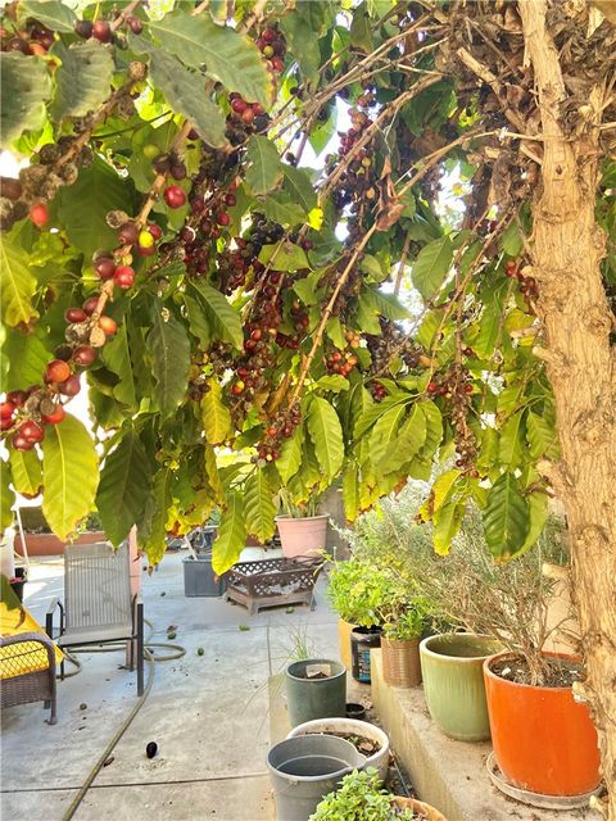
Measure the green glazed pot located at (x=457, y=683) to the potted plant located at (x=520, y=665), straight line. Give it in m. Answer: 0.25 metres
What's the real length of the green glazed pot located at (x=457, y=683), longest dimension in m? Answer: 0.34 metres
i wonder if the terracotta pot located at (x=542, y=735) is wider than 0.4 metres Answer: no
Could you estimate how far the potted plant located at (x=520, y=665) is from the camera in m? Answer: 2.81 metres
